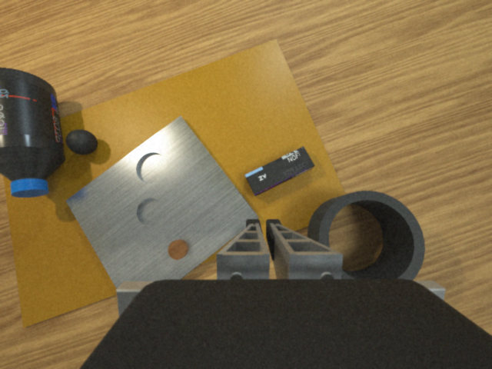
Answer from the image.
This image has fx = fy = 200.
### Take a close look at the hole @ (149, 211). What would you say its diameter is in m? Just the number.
0.033

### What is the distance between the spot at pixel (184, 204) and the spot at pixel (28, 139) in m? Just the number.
0.181

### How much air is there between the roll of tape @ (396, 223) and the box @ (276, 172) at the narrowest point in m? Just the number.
0.042

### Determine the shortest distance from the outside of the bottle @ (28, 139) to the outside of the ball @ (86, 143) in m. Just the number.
0.007

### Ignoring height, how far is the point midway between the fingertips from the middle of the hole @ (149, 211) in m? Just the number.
0.138

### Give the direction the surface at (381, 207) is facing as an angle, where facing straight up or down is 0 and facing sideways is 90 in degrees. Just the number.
90

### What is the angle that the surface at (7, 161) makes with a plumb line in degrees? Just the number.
51

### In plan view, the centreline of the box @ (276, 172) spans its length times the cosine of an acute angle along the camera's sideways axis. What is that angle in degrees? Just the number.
26

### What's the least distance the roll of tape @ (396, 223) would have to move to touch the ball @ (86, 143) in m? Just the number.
0.287

